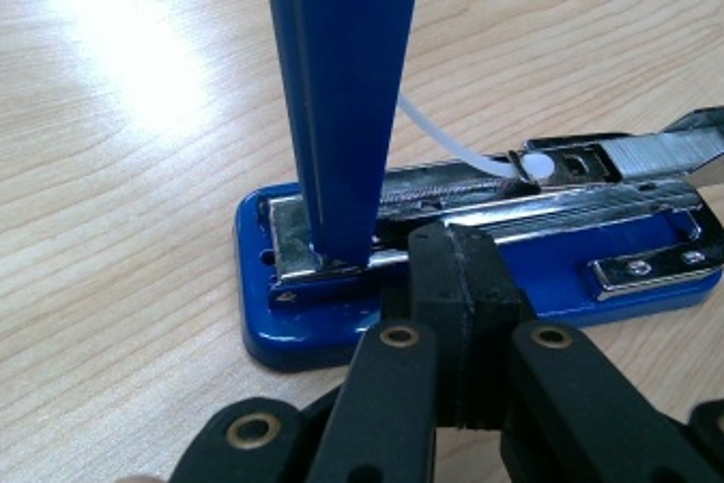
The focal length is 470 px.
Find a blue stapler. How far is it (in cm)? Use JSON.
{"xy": [606, 230], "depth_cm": 12.9}
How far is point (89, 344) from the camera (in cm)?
10.5
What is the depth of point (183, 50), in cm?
17.1
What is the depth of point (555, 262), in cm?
12.3
